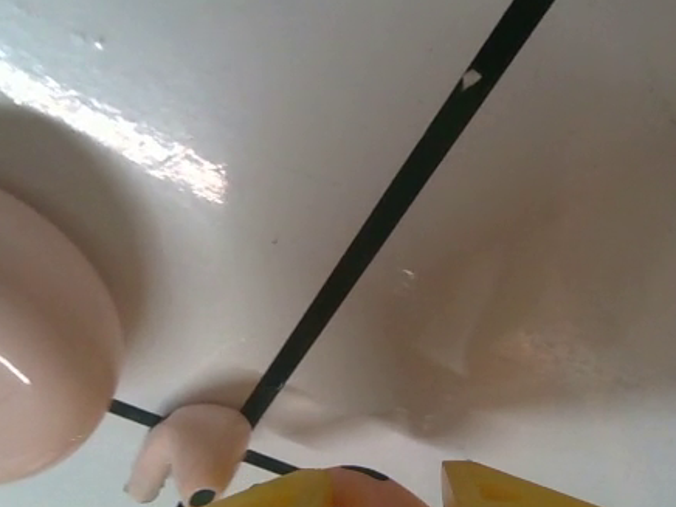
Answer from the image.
* **the spot at 430,444 depth beyond the spot at 588,273 (cm):** 2
* **spatial distance the spot at 442,273 to the spot at 278,324 (cm):** 3
* **the spot at 233,317 depth estimate (cm):** 9
* **lens-to-spot at 278,324 distance (cm):** 9
* **the spot at 256,411 depth (cm):** 11
* **lens-to-spot at 24,396 distance (cm):** 8
* **the spot at 442,273 camera range (cm):** 9
